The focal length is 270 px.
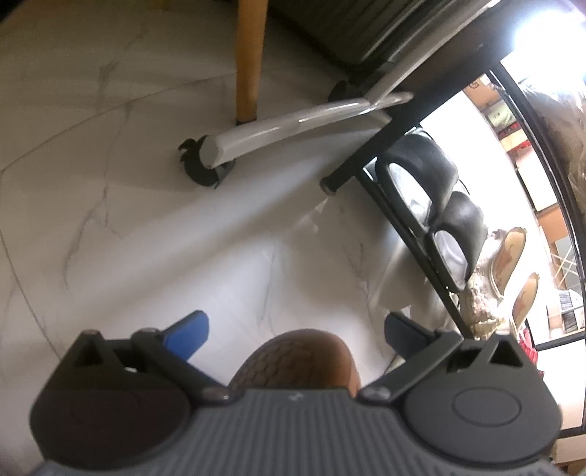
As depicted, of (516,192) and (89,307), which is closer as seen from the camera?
(89,307)

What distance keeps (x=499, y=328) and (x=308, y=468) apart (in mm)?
502

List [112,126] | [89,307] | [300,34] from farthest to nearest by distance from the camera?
[300,34] → [112,126] → [89,307]

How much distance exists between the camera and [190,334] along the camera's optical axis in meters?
0.114

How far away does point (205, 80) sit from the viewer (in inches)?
14.26

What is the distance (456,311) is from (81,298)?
50.6cm

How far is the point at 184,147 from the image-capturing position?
284 mm

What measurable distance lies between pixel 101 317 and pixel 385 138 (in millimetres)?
370

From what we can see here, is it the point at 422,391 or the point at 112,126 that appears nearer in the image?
the point at 422,391

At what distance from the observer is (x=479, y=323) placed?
1.195 ft

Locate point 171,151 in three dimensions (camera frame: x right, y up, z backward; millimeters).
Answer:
(-152, 123, -298)

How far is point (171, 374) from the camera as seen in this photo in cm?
6.7

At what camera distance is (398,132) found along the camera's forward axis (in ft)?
0.936

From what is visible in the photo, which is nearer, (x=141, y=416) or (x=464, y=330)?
(x=141, y=416)

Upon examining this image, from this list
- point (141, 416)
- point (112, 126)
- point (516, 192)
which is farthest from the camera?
point (516, 192)

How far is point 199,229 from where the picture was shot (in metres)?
0.286

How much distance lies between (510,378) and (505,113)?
3545mm

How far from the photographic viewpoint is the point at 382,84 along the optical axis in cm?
37.0

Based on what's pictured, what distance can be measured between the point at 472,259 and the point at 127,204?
19.79 inches

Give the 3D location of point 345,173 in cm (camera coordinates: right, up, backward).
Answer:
(7.2, 10.8, -36.4)

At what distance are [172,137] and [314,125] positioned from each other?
0.186m

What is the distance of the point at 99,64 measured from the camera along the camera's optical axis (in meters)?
0.273

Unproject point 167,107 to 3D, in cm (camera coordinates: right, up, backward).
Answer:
(-17.8, 20.1, -31.4)
